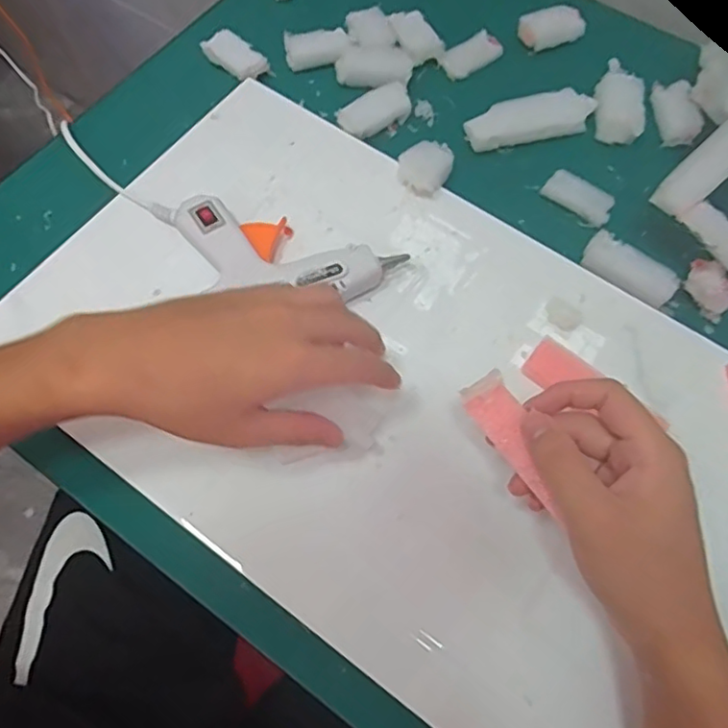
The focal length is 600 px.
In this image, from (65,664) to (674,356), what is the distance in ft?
1.614

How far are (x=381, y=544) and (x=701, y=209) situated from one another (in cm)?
29.8

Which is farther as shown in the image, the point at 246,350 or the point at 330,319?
the point at 330,319

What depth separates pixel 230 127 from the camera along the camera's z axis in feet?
1.573

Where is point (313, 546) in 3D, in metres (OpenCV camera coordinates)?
(-0.030, 0.108, 0.357)

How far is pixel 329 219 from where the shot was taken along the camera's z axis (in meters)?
0.443

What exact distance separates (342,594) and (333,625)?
0.057ft

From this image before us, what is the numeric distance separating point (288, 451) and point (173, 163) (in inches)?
9.87

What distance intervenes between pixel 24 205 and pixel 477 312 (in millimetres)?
344

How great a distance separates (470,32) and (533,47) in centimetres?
5.6

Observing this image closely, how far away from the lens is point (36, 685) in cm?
44.5

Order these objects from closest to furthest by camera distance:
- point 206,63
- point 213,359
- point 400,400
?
1. point 213,359
2. point 400,400
3. point 206,63

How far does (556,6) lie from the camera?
0.521 m

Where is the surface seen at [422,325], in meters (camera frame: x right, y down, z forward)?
(0.040, -0.027, 0.412)

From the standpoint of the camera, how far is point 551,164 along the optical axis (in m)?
0.476

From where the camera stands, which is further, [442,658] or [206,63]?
[206,63]

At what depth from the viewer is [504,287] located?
1.388ft

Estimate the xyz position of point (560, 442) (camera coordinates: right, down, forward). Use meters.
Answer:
(0.095, 0.038, 0.292)

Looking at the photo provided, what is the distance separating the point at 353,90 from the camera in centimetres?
50.0

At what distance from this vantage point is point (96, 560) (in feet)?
1.568

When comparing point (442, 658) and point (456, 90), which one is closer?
point (442, 658)

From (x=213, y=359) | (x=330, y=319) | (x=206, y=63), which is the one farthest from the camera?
(x=206, y=63)

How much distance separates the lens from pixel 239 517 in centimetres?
36.0
